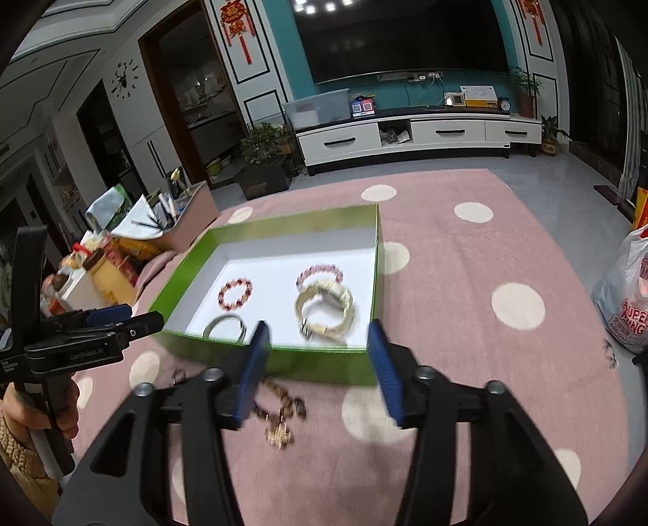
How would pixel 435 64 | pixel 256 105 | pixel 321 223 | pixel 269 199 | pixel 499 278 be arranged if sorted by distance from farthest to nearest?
pixel 256 105 > pixel 435 64 > pixel 269 199 > pixel 321 223 > pixel 499 278

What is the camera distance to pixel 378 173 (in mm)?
1653

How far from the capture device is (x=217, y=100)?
10.476 ft

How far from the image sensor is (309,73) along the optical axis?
5.203 ft

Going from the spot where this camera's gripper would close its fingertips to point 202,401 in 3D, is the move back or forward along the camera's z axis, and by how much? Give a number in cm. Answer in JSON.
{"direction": "back", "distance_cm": 6.8}

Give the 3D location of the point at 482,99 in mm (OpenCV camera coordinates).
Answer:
(1328, -1338, 1383)

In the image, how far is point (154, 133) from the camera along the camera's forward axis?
2032mm

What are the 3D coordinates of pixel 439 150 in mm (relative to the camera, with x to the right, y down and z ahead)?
(892, -846, 1591)

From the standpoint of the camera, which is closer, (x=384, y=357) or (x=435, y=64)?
(x=384, y=357)

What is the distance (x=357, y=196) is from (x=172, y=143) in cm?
260.4

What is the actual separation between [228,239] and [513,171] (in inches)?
72.90

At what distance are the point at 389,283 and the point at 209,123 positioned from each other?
11.813 ft

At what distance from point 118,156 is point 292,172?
129.72 inches

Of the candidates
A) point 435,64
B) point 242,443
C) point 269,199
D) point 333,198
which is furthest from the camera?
point 435,64

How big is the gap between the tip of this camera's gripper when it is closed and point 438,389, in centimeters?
7.3

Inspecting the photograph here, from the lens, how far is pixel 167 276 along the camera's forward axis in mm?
459

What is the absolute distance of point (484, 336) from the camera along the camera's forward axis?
204 millimetres

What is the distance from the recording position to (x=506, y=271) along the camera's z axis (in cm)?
25.1

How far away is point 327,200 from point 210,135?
3.243 m

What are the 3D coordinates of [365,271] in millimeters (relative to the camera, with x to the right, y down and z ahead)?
(59, 12, 321)

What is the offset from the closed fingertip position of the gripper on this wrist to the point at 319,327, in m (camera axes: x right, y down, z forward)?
(-0.002, 0.029, 0.118)

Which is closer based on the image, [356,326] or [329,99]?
[356,326]

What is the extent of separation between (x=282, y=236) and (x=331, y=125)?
5.081 ft

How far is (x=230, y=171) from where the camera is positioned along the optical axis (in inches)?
115.18

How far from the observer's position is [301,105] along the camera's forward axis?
1540mm

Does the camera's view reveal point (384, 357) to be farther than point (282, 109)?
No

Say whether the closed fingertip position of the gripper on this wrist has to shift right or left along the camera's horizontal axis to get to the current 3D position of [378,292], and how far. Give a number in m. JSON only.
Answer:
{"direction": "right", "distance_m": 0.051}
